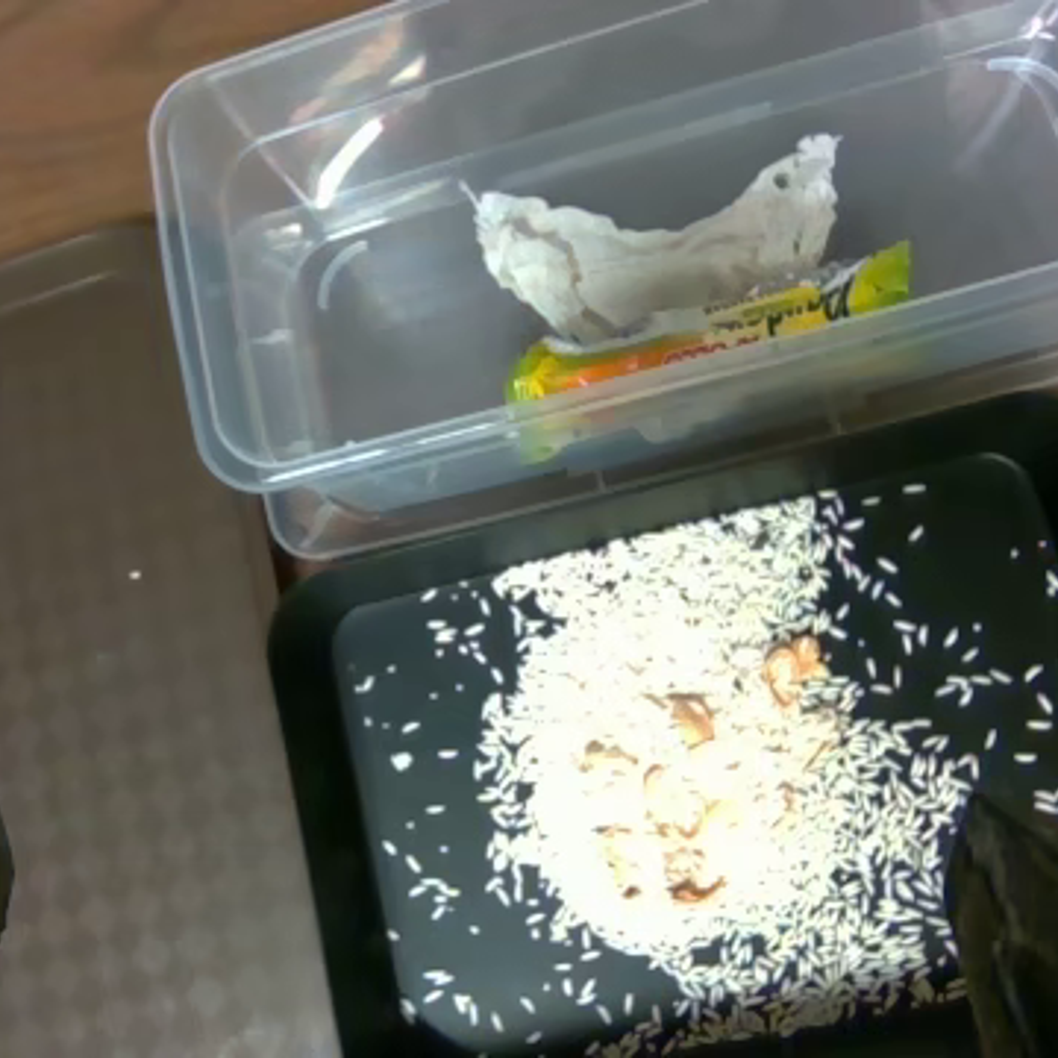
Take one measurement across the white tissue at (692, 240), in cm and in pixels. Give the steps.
Actual span ≈ 11.6 cm
Edges: (494, 276), (832, 216)
Apparent span = sqrt((832 - 494)^2 + (276 - 216)^2) = 343 px
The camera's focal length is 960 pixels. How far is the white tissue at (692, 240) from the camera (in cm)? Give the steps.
Depth = focal length * actual span / apparent span = 960 * 11.6 / 343 = 32.5 cm
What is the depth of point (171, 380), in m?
0.378
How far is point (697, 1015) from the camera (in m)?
0.307
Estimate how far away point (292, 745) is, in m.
0.322
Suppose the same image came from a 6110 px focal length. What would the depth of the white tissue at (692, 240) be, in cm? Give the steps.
Depth = focal length * actual span / apparent span = 6110 * 11.6 / 343 = 206.6 cm
